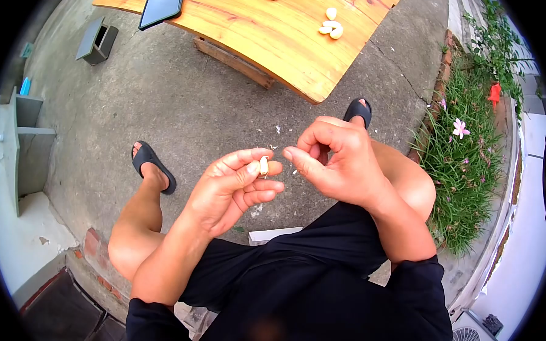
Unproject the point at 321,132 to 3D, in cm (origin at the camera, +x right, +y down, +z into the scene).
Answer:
(5.4, -4.2, 20.0)

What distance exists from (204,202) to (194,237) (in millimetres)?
62

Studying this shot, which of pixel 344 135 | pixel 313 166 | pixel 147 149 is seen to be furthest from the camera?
pixel 147 149

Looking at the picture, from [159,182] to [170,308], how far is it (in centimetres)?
48.8

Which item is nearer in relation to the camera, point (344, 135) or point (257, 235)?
point (344, 135)

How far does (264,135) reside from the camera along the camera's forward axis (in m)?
0.73

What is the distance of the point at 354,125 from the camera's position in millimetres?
199

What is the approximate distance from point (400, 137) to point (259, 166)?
2.900ft

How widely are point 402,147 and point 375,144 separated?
450 millimetres

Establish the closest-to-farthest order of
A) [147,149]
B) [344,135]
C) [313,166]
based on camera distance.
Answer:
1. [344,135]
2. [313,166]
3. [147,149]

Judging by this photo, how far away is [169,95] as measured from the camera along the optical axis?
668mm

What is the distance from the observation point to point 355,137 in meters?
0.18

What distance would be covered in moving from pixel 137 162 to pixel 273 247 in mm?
616

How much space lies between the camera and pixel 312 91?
0.22 meters

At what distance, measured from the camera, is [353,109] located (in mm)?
716

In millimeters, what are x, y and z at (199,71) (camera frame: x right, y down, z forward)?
(-309, -419, 668)

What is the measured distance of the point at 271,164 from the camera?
0.809ft

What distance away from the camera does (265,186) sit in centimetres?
25.6

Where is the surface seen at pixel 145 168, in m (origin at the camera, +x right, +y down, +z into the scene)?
(-0.493, -0.011, 0.602)

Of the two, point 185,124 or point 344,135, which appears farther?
point 185,124

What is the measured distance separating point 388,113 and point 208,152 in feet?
2.80

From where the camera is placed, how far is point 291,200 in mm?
769

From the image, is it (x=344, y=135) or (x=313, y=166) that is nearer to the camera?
(x=344, y=135)
